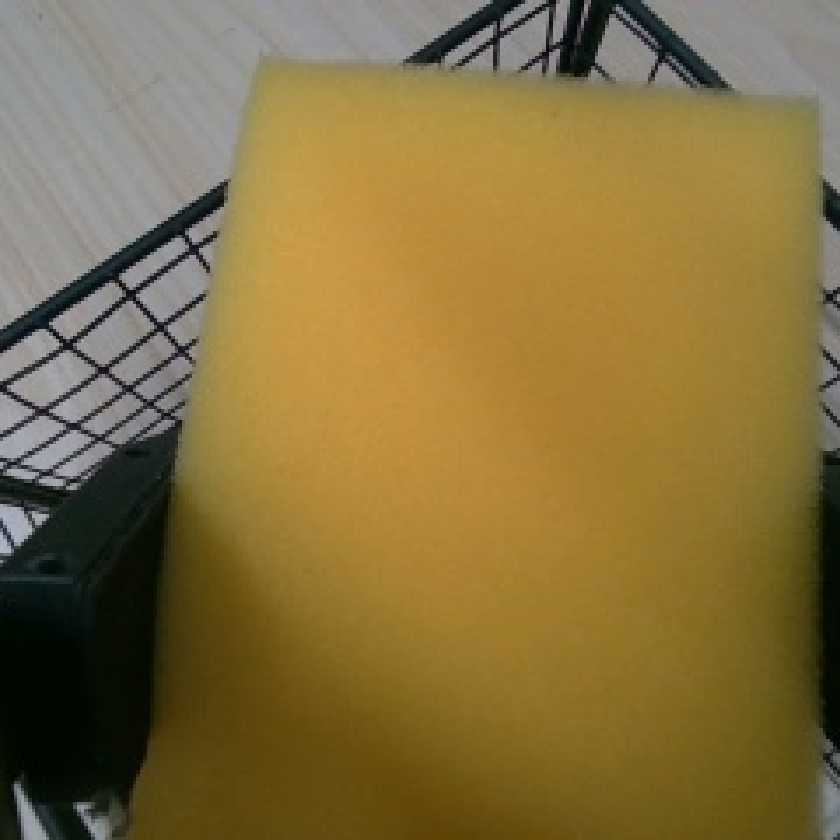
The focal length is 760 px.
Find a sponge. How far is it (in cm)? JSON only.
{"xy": [495, 474], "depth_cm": 8.0}
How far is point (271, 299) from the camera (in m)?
0.08
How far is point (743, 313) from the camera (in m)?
0.08
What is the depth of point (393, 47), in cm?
22.0
